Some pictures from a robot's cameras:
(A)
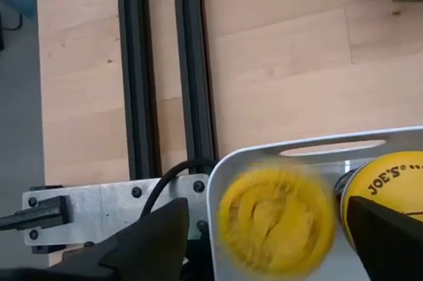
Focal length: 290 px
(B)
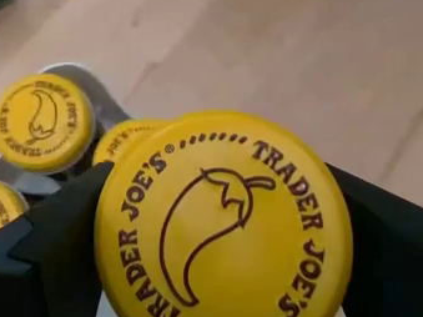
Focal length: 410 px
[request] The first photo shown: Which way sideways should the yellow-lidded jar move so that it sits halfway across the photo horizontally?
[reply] left
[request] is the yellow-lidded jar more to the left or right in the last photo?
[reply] left
